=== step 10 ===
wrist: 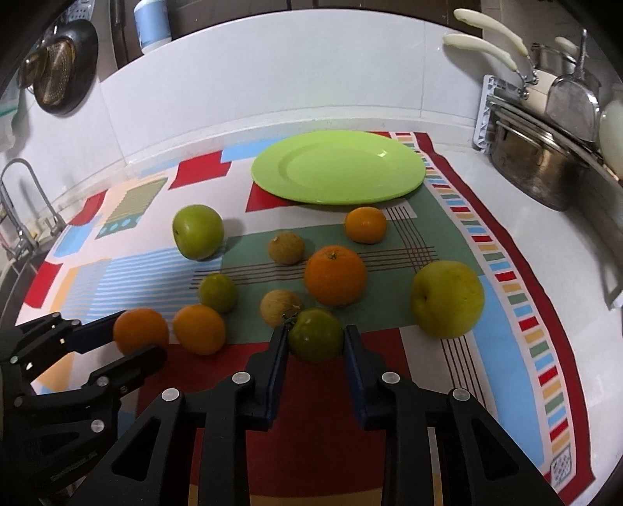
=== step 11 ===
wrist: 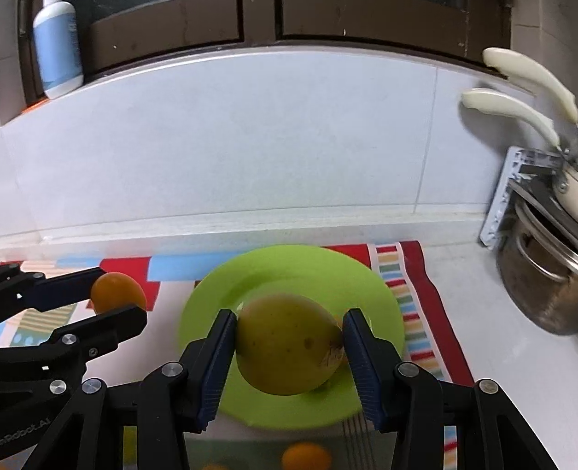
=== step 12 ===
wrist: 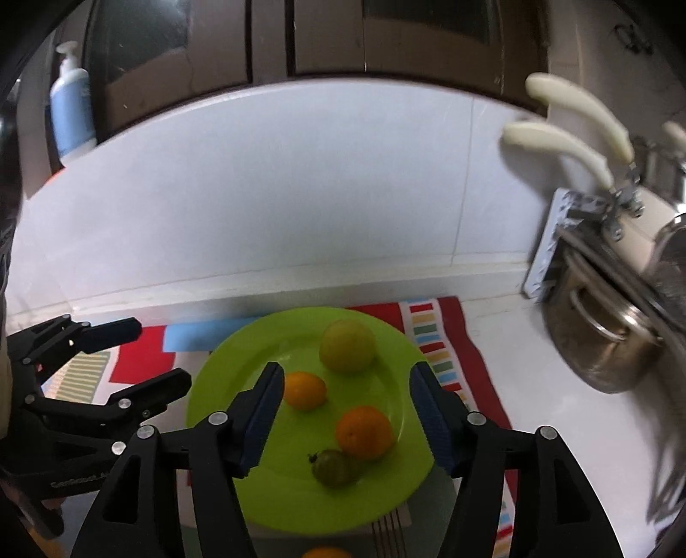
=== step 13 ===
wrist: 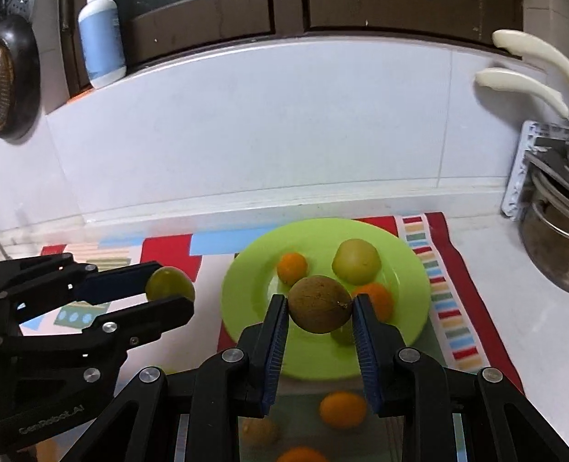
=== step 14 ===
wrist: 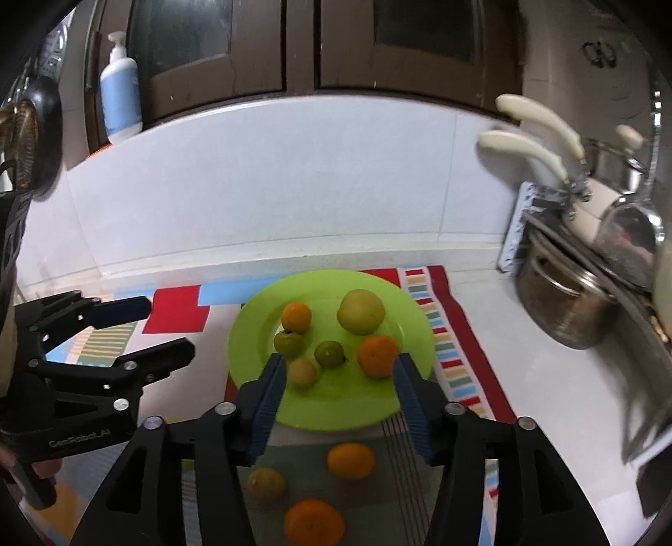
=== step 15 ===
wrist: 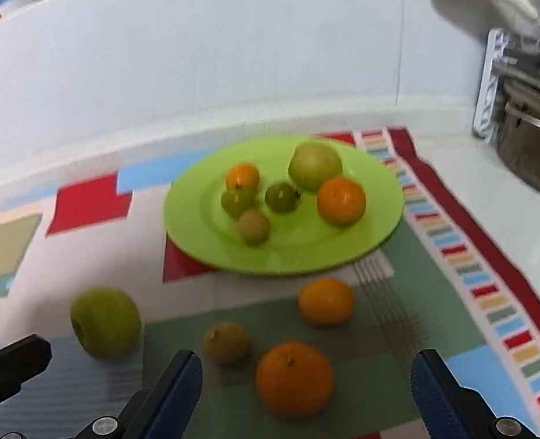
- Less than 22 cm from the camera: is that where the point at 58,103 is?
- No
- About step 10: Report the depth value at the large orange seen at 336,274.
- 14.5 cm
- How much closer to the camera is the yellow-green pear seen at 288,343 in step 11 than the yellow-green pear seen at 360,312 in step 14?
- 15.6 cm
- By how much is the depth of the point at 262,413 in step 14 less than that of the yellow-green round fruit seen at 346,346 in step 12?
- 13.8 cm
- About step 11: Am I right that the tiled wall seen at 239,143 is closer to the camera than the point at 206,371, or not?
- No
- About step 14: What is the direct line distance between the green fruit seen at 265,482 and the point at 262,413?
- 11.8 cm
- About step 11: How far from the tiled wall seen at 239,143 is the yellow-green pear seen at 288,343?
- 24.3 cm
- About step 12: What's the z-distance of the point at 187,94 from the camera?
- 19.1 cm
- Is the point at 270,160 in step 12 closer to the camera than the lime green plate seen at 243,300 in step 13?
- Yes
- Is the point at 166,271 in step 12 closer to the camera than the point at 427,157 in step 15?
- Yes
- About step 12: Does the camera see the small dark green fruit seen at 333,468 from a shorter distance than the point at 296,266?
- Yes
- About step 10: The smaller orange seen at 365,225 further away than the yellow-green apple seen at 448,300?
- Yes
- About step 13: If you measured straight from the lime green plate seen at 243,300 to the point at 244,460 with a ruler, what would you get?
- 16.3 cm
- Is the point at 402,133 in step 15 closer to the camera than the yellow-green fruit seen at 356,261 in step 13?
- No
